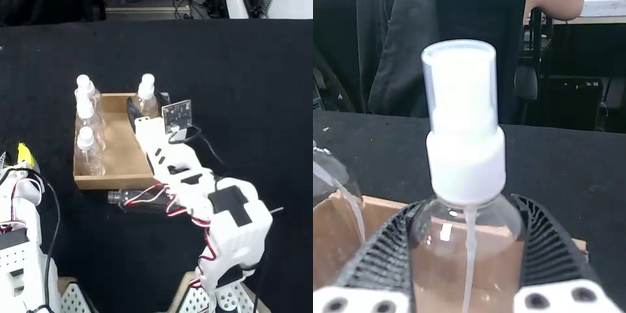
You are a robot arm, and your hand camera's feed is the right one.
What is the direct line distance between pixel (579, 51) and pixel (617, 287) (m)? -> 1.484 m.
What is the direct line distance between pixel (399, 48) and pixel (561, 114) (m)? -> 1.304 m.
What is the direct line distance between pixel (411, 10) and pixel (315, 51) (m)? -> 0.250 m.
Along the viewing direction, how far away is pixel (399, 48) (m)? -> 0.505 m.
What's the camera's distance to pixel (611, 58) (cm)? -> 142.3 cm.
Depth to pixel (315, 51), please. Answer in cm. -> 60.8 cm.
